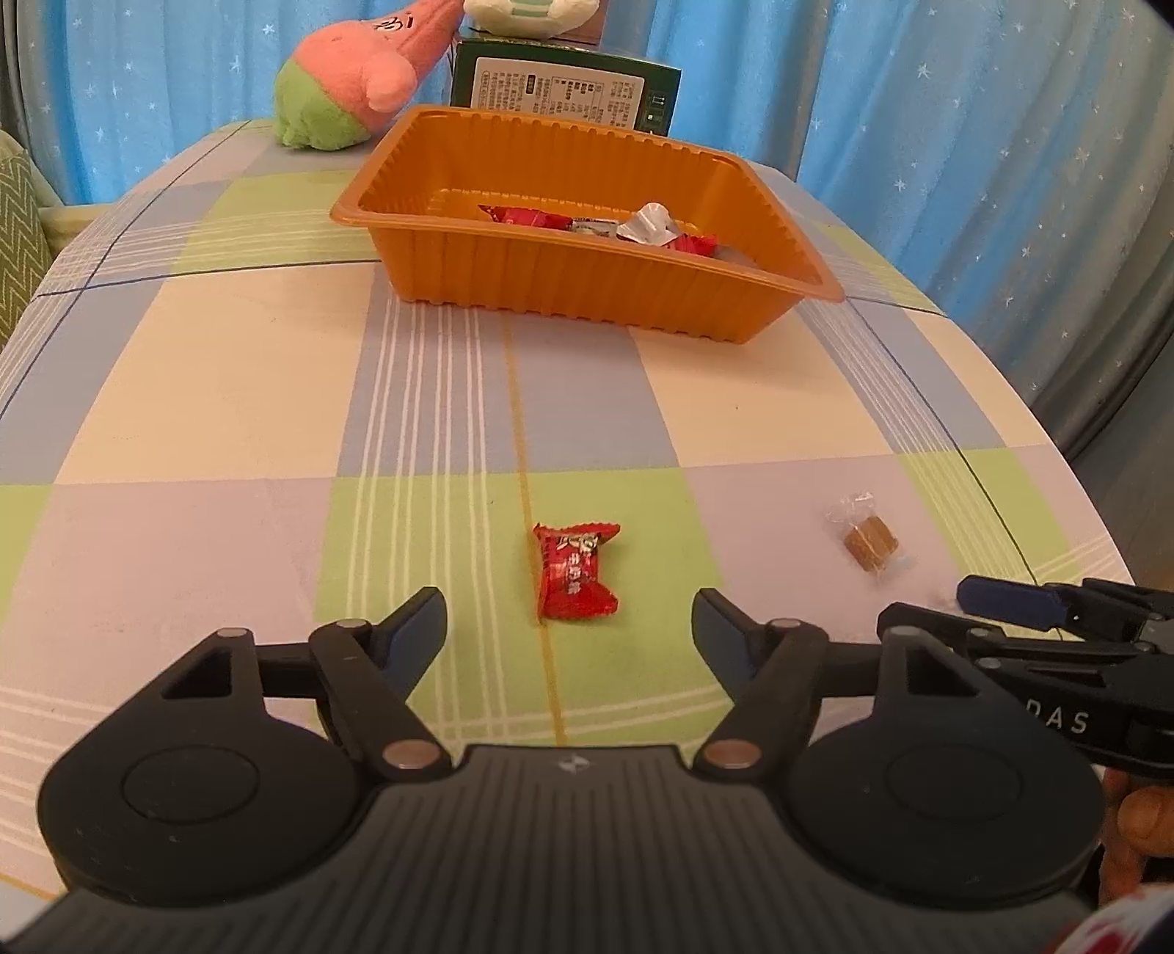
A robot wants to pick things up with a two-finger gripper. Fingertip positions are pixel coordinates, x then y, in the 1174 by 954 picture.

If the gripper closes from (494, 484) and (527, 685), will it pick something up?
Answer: No

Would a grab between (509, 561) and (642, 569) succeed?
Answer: Yes

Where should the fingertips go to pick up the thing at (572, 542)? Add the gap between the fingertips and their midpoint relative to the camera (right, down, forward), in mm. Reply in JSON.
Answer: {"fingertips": [[503, 560], [632, 580]], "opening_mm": 47, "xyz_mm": [-2, 37, 192]}

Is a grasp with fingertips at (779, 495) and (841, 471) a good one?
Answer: No

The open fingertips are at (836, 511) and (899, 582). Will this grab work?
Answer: Yes

